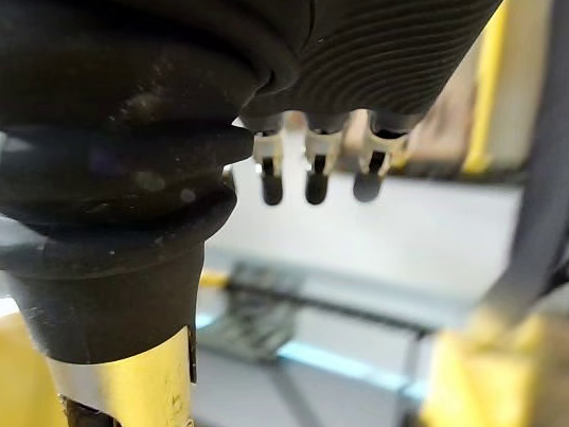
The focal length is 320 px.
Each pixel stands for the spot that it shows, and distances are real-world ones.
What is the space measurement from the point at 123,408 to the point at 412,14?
0.346 feet

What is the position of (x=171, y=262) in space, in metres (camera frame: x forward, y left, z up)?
(0.065, 0.023, -0.010)

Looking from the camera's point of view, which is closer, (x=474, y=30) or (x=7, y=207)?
(x=7, y=207)

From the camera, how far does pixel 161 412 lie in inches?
2.98

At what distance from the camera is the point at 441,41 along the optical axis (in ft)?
0.250

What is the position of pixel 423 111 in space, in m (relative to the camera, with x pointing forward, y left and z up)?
(0.105, -0.044, 0.032)

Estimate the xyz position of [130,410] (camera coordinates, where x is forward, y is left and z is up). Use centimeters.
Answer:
(7.2, 3.6, -4.6)

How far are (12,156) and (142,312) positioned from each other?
0.119ft

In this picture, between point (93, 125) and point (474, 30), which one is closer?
point (93, 125)

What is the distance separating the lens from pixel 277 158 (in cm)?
15.4

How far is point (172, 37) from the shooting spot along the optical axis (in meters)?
0.048

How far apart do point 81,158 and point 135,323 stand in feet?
0.119

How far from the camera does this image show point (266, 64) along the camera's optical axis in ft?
0.207

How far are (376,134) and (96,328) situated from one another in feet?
0.372

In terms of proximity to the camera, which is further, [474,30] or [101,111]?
[474,30]

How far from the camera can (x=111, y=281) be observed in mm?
60

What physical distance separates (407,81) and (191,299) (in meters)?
0.079

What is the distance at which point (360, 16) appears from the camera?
69 mm

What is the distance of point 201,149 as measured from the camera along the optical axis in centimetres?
5.7

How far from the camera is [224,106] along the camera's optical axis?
62 mm

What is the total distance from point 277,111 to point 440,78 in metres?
0.046
